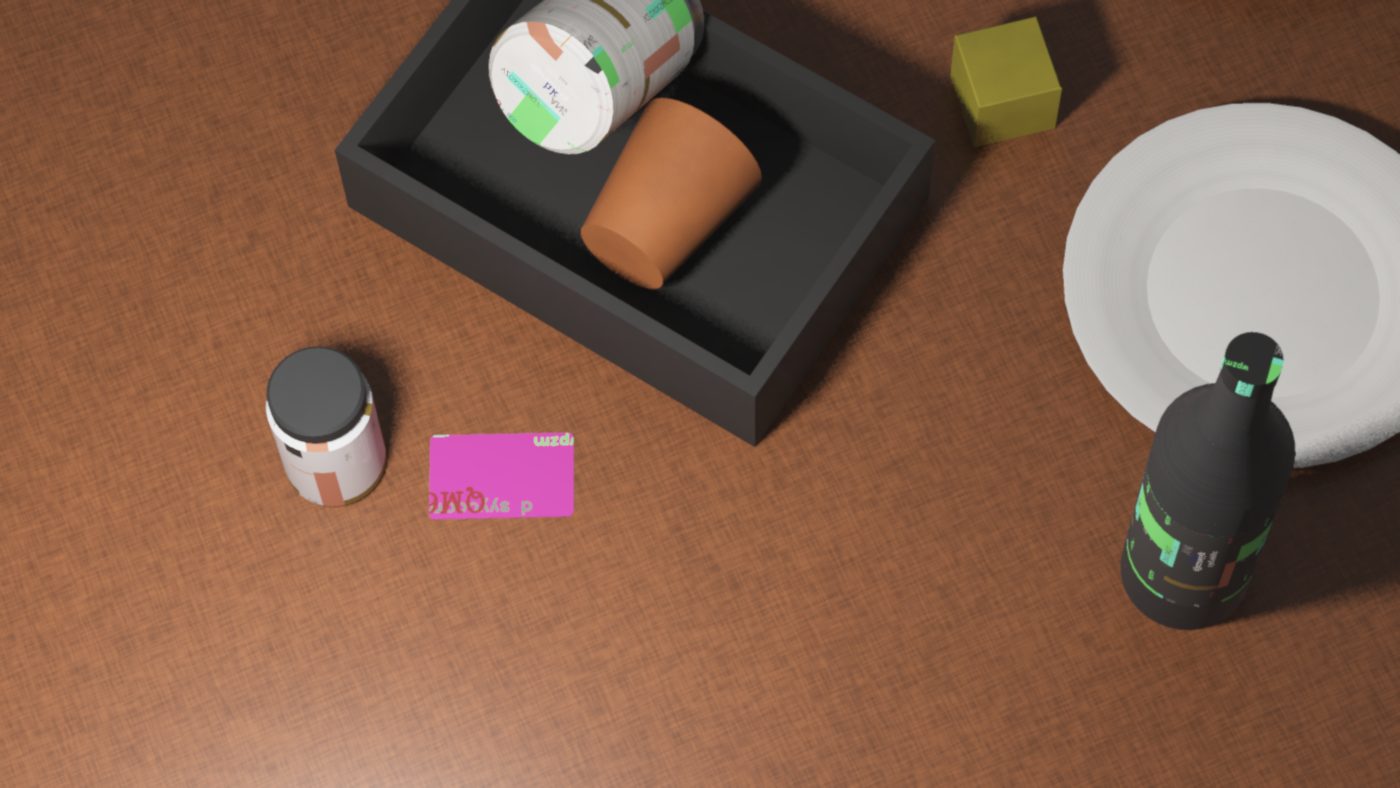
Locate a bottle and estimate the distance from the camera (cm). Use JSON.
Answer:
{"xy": [1210, 491], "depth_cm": 179.5}

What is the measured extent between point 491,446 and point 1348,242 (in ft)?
1.770

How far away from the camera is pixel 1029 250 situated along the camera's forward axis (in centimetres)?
207.5

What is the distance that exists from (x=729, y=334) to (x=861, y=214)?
0.115 metres

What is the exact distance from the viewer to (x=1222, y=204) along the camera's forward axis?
2.081m

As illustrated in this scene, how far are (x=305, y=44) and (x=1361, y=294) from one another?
0.679 meters

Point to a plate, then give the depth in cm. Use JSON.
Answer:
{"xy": [1243, 260], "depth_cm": 206.5}

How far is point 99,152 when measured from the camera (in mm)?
2112

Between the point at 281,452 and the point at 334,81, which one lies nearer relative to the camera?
the point at 281,452

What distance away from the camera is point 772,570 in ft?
6.536

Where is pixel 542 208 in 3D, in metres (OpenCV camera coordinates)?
(-0.097, -0.115, 2.088)

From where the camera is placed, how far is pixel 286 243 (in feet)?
6.837

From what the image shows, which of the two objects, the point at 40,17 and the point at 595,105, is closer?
the point at 595,105

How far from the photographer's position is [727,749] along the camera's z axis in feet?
6.391

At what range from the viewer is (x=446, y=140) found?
6.916 ft

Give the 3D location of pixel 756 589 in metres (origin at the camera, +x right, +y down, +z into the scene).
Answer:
(0.033, 0.115, 1.987)

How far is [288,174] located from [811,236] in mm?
329

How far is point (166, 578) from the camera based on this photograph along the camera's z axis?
1996 mm
